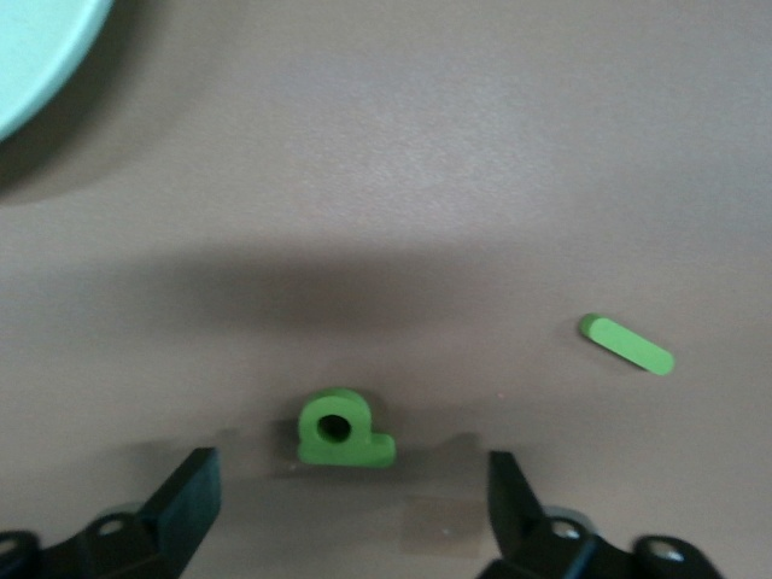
In the wrist camera frame, the gripper points at the green bar seen at (598, 328) by going up.
Centering the claw on the blue plate seen at (46, 35) means moving it 7.9 cm left and 13.1 cm up.
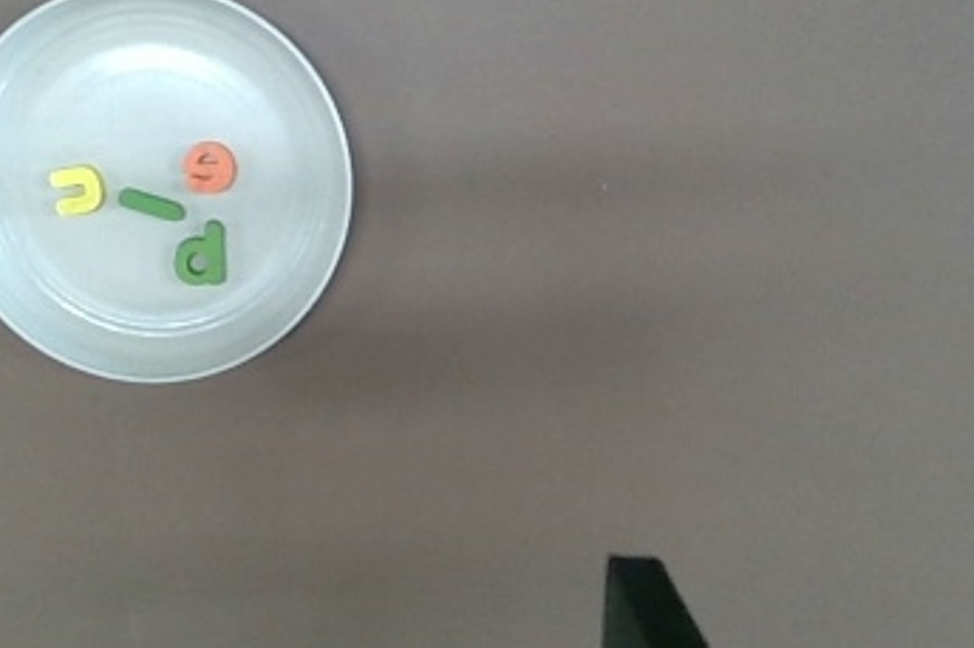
Centering the claw on the green bar seen at (140, 202) means moving it 9.8 cm left and 0.3 cm up.
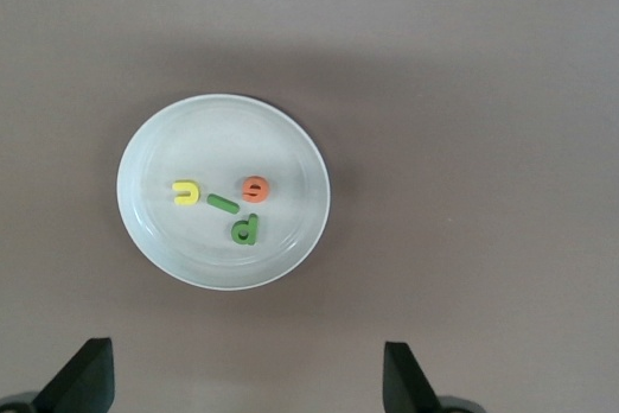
Centering the claw on the green bar seen at (215, 199) means moving it 5.2 cm left and 1.1 cm up.
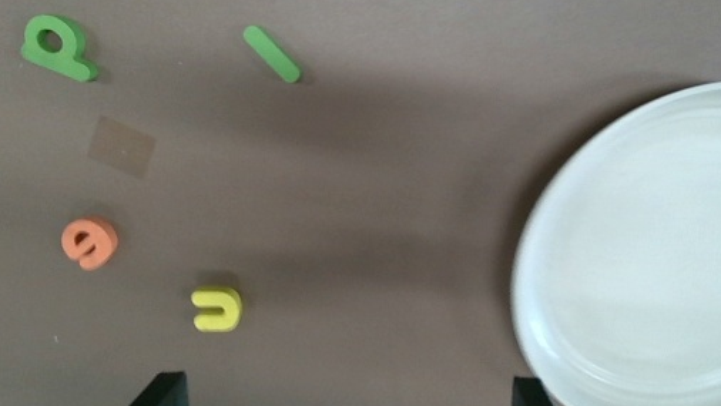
Centering the claw on the green bar seen at (262, 43) means moving it 4.8 cm left and 11.5 cm up.
